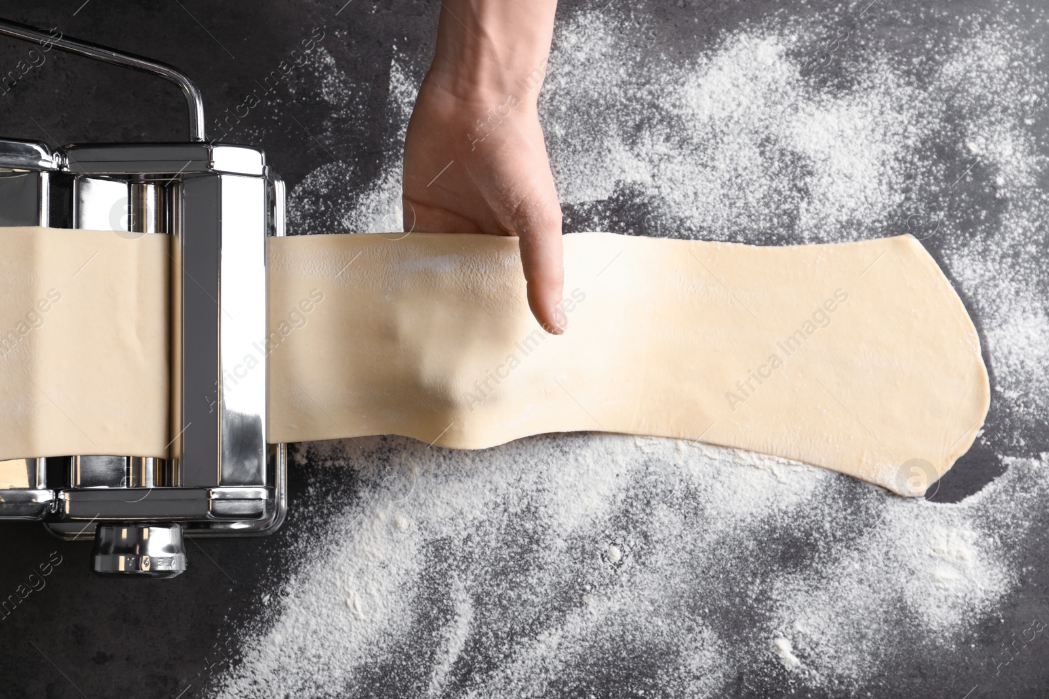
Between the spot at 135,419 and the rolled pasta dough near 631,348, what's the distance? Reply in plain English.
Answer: The vector from the spot at 135,419 to the rolled pasta dough near 631,348 has a length of 320 millimeters.
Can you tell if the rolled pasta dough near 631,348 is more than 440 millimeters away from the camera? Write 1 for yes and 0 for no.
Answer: 1
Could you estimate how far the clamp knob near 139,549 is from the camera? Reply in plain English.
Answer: The depth at the clamp knob near 139,549 is 456 millimeters.
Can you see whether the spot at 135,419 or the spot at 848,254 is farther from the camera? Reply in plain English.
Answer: Between the spot at 135,419 and the spot at 848,254, the one lying at greater depth is the spot at 848,254.
